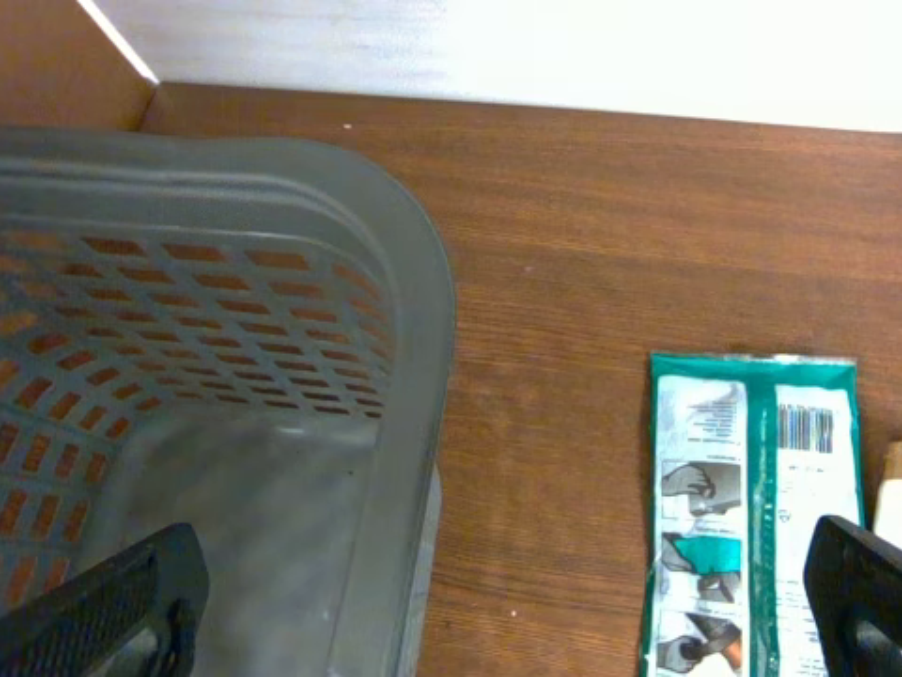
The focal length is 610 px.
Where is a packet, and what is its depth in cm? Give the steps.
Location: (756, 414)
Edge pixels: (653, 514), (862, 520)
Apparent size = √((862 - 653)² + (520 - 514)²) = 209 px
Real size ≈ 13.5 cm
Distance = focal length · real size / apparent size = 610 · 13.5 / 209 = 39.4 cm
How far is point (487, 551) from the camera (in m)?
0.420
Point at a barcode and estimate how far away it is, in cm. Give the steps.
Location: (805, 422)
Edge pixels: (779, 426), (833, 430)
Apparent size = √((833 - 779)² + (430 - 426)²) = 54 px
Real size ≈ 3.6 cm
Distance = focal length · real size / apparent size = 610 · 3.6 / 54 = 40.7 cm
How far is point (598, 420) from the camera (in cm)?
45.0
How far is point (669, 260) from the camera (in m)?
0.497
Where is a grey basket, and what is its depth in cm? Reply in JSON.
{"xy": [179, 326], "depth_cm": 31.2}
